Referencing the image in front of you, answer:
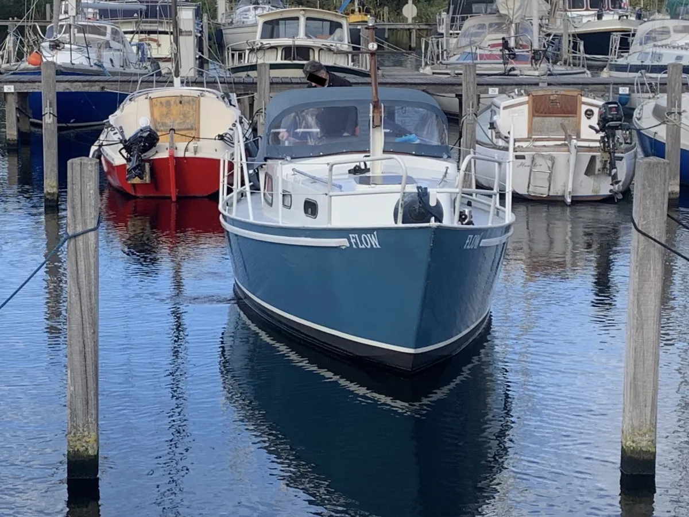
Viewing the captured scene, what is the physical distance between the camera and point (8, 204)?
67.8 ft

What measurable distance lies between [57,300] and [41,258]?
2305 millimetres

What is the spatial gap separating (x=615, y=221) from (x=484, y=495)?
1193 centimetres

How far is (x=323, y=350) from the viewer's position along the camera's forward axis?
1209 cm

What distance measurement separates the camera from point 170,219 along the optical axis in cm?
1983

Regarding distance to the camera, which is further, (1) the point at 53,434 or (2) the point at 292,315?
(2) the point at 292,315

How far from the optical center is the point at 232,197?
13844 mm

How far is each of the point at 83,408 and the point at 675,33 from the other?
3093 cm

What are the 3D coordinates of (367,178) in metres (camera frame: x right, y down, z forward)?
(0.24, -0.83, 12.01)

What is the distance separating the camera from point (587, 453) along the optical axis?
938 cm

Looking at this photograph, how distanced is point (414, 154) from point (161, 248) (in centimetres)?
562

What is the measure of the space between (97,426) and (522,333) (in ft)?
19.5

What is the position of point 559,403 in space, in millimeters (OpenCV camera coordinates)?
(1974, 1331, 10602)

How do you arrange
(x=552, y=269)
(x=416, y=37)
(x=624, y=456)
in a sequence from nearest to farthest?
(x=624, y=456) < (x=552, y=269) < (x=416, y=37)

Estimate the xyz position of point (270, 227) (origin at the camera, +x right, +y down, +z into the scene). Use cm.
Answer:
(-75, -32, 1173)

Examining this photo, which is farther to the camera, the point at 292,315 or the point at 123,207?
the point at 123,207

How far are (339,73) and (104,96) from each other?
6.61 meters

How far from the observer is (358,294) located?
1100 centimetres

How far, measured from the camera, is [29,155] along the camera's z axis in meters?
27.5

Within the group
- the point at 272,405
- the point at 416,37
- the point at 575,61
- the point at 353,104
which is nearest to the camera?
the point at 272,405

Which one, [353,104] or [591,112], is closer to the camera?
[353,104]

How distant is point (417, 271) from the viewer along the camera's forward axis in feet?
34.2

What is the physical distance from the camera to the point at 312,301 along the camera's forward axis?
1172cm
